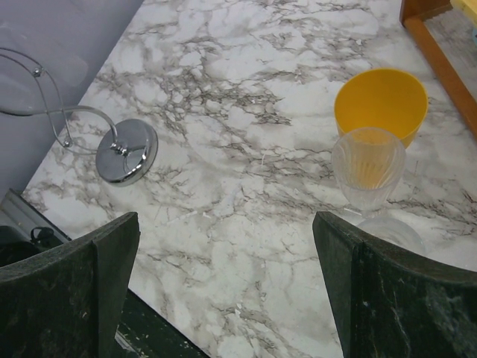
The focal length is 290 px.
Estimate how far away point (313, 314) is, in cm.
38.9
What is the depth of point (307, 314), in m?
0.39
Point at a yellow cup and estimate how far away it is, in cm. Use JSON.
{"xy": [384, 98], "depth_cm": 30.4}
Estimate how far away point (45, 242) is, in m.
0.61
